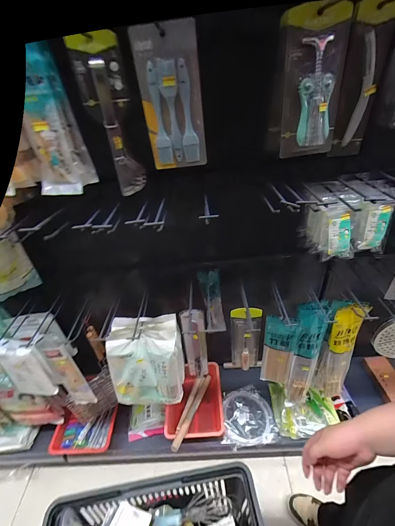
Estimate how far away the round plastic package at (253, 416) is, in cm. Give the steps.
Endpoints: (249, 385), (249, 446)
True size ≈ 29.6 cm
Apparent size = 446 - 385 = 61 px
Focal length ≈ 250 px
Distance from the camera = focal length × true size / apparent size = 250 × 29.6 / 61 = 121.3 cm
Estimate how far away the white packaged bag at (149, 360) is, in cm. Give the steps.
Endpoints: (145, 317), (145, 404)
True size ≈ 30.0 cm
Apparent size = 404 - 317 = 87 px
Distance from the camera = focal length × true size / apparent size = 250 × 30.0 / 87 = 86.2 cm
